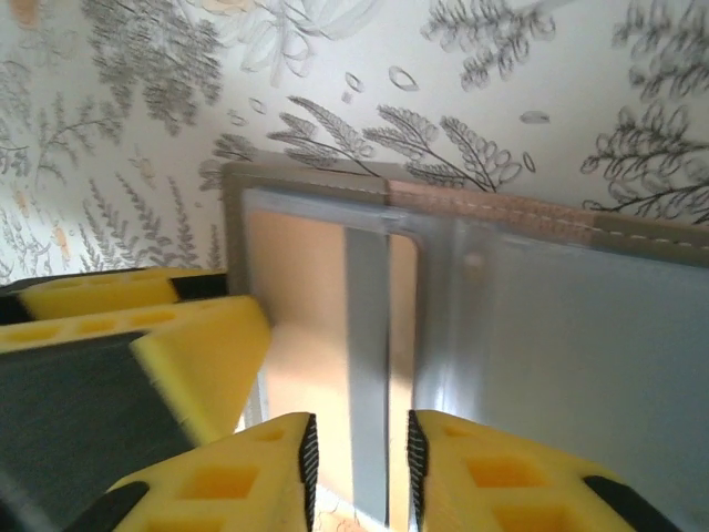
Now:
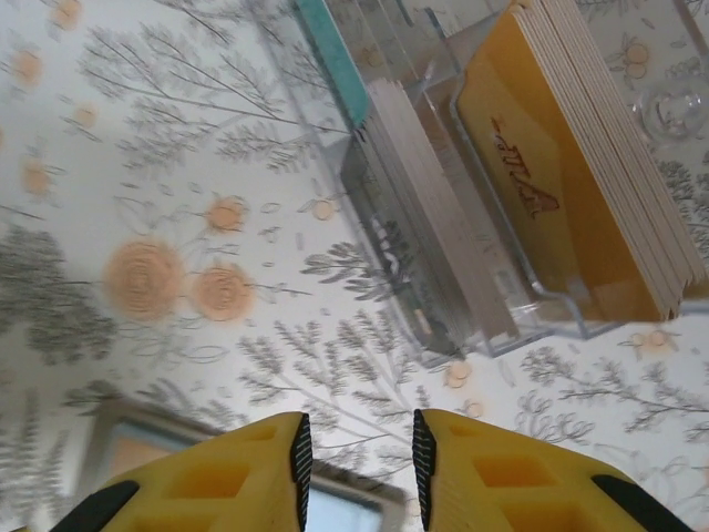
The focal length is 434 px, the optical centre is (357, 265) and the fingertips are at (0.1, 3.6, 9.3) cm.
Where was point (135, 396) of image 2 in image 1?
[268, 144]
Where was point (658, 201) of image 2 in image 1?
out of view
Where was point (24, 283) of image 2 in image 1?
[122, 24]
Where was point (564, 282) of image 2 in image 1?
out of view
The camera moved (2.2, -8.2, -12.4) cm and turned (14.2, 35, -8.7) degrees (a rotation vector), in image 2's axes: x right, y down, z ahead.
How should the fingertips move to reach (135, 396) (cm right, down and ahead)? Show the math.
In image 1: (268, 144)
Lens distortion: small
Without the rotation = (268, 144) rotated by (-14.2, -35, 8.7) degrees = (-63, 192)
Disparity in y = 192 - 396 = -204 px
Pixels from centre = 192 - 265 = -73 px
Depth = (focal length * move down - pixels from centre * move ahead) / disparity = (434 * (-8.2) - (-73) * (-12.4)) / (-204) = (-3558.8 - 905.2) / (-204) = -4464 / (-204) = 21.9 cm
Right of the camera = (x - centre x) * depth / focal length = (135 - 357) * 21.9 / 434 = -11.2 cm
Down from the camera = (y - centre y) * depth / focal length = (396 - 265) * 21.9 / 434 = 6.6 cm
From the fingertips = (right, down, depth) - fingertips = (-11.2, 6.6, 21.9) - (0.1, 3.6, 9.3) = (-11.3, 3.0, 12.6) cm
Would the fingertips close on that exact spot? no
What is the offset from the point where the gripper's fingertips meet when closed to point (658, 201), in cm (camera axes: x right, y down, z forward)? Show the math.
In image 1: out of view, so can't triangulate
Depth ~ 10.1 cm
Right of the camera = (x - centre x) * depth / focal length = (658 - 357) * 10.1 / 434 = 7.0 cm
Down from the camera = (y - centre y) * depth / focal length = (201 - 265) * 10.1 / 434 = -1.5 cm
From the fingertips = (right, down, depth) - fingertips = (7.0, -1.5, 10.1) - (0.1, 3.6, 9.3) = (6.9, -5.1, 0.8) cm
Would the fingertips close on that exact spot? no
